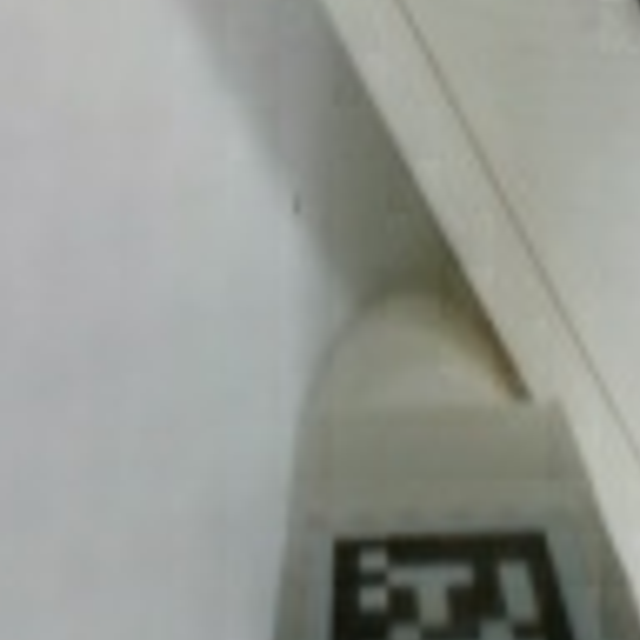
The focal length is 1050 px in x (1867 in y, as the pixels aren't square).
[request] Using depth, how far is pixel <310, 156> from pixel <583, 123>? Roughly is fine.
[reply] About 4 cm, straight-line.
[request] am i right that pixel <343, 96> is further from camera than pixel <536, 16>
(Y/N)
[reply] Y.
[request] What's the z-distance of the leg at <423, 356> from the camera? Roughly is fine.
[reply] It's roughly 14 cm from the lens.
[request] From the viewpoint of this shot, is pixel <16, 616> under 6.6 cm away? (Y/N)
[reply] N.
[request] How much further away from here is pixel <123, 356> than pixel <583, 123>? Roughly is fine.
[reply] Depth difference is 3 cm.
